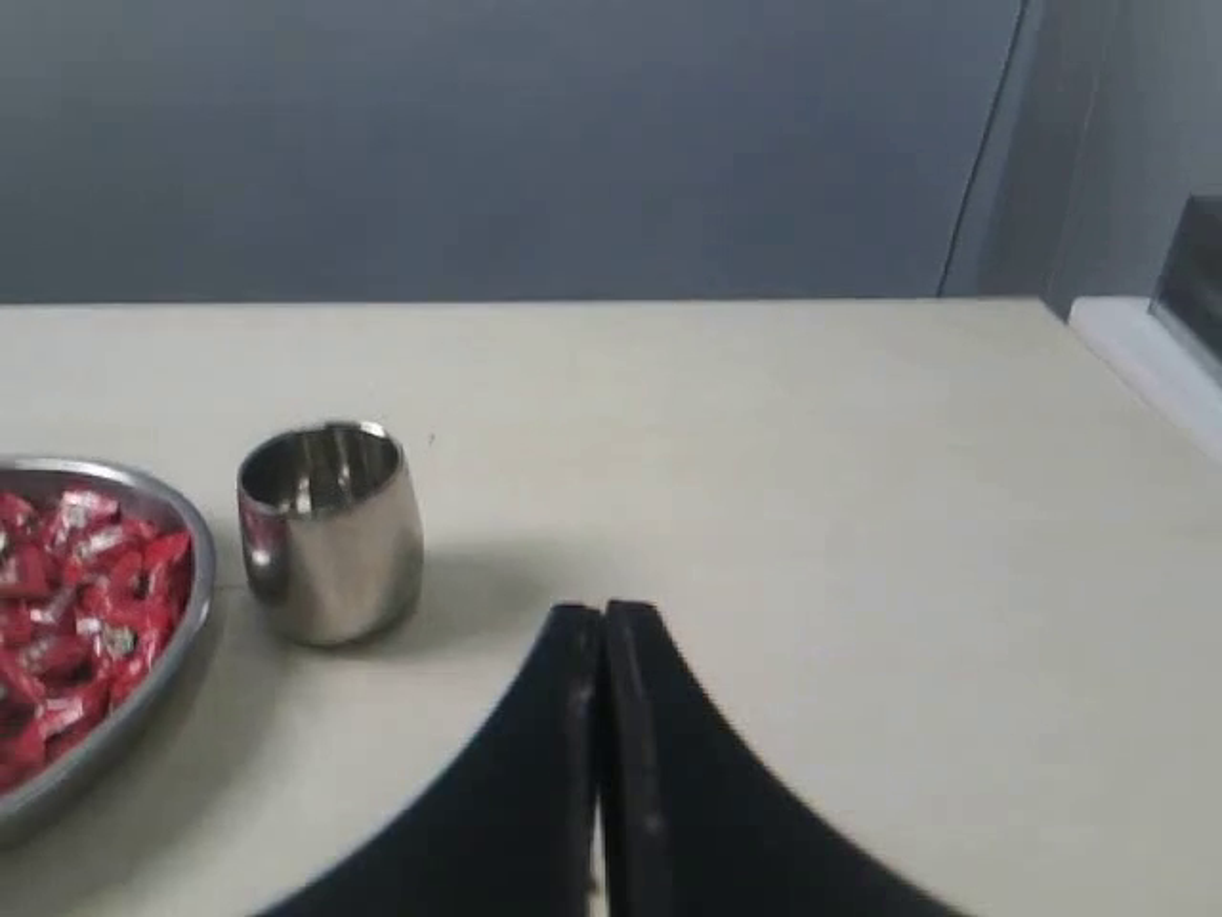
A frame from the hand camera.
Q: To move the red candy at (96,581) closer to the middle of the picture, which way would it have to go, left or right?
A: right
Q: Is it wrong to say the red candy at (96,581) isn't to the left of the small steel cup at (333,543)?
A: yes
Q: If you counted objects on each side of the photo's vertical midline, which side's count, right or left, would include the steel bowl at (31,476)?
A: left
